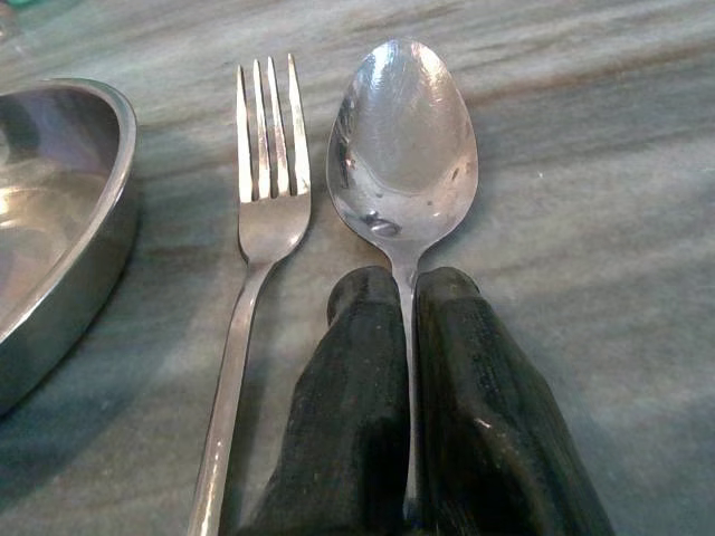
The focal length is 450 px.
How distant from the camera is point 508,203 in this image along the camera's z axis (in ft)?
0.368

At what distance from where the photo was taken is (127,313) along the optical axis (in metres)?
0.117

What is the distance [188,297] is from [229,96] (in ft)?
0.320

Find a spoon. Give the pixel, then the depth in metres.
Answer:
(400, 140), 0.124 metres

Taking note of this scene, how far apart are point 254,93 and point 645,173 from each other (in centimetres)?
13.3

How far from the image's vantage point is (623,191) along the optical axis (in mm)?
107

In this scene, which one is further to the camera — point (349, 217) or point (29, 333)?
point (349, 217)

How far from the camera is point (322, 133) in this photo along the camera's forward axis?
14.6 centimetres

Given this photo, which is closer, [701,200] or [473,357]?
[473,357]

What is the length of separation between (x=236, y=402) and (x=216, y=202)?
67mm

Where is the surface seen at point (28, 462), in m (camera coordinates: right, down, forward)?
(-0.070, 0.044, 0.097)

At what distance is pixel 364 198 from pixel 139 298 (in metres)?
0.066

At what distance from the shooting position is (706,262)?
9.1cm

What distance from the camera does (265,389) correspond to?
0.310ft

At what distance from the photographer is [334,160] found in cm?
12.6

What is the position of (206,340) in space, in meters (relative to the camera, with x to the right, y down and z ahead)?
(-0.035, 0.019, 0.106)

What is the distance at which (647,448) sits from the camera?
0.239ft
